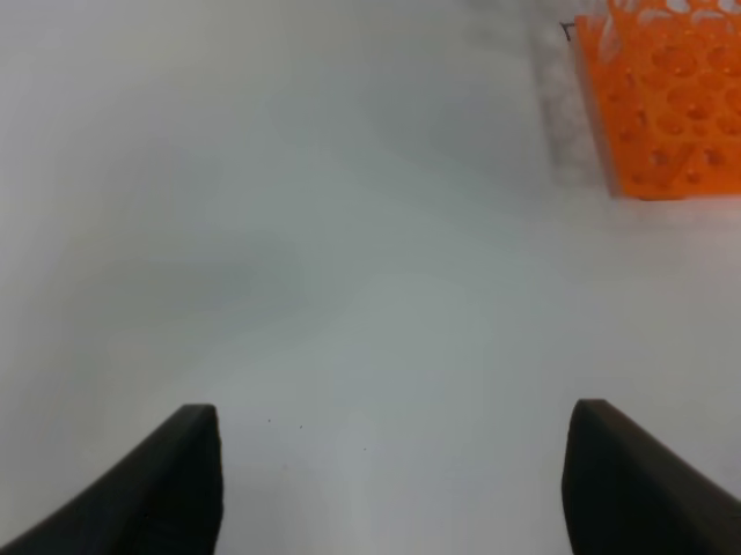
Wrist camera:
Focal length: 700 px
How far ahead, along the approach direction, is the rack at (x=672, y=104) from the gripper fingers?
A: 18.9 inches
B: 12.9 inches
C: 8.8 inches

B

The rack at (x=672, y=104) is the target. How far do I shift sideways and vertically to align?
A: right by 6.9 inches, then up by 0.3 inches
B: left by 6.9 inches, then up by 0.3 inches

A

